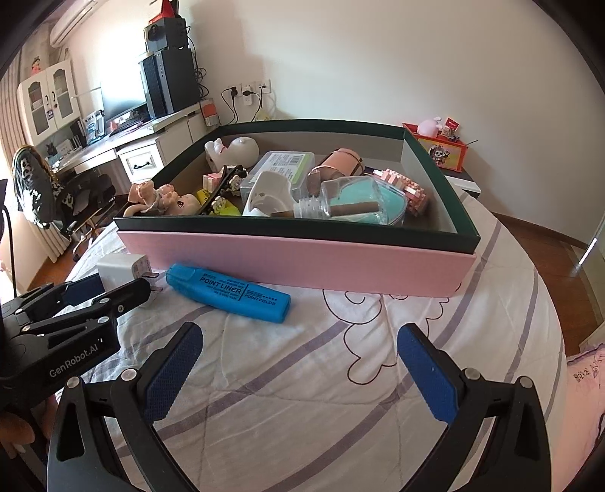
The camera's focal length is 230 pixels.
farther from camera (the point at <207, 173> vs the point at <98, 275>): the point at <207, 173>
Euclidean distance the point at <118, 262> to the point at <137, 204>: 6.2 cm
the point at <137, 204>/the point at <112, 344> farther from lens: the point at <137, 204>
